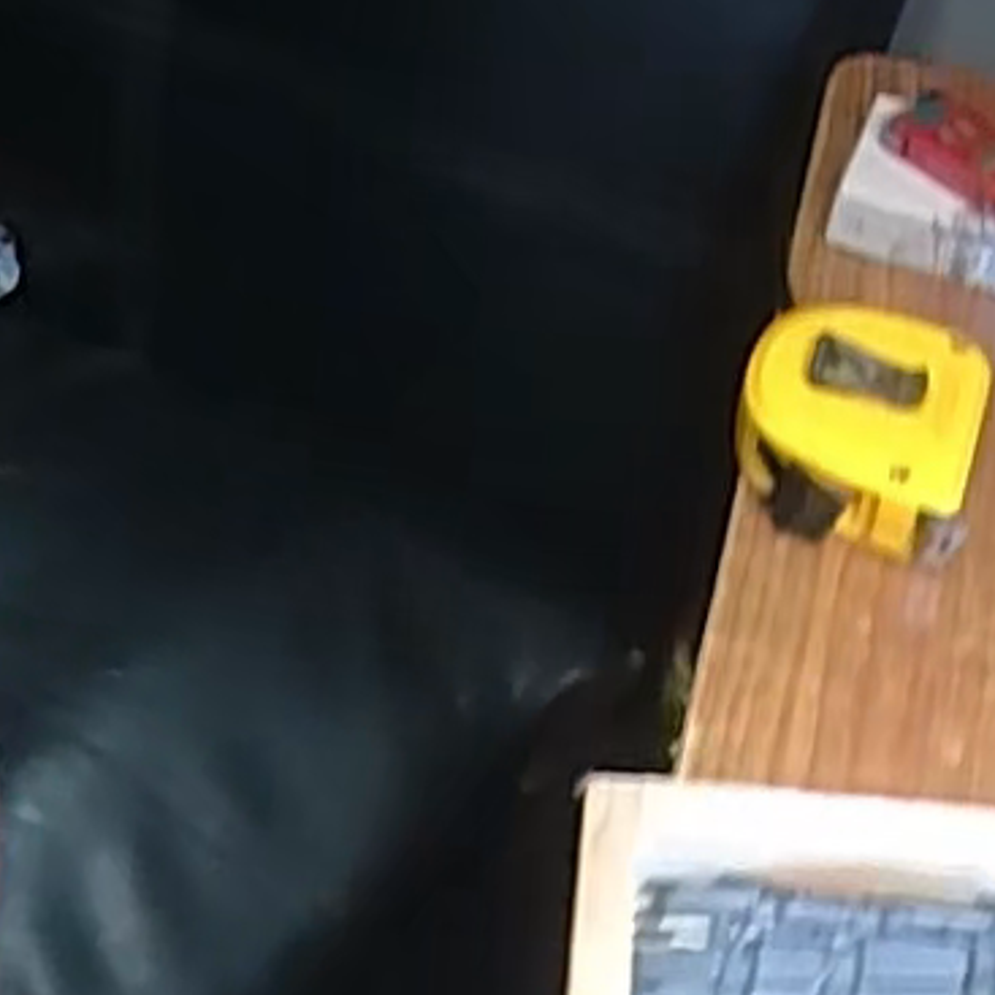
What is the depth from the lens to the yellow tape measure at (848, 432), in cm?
45.7
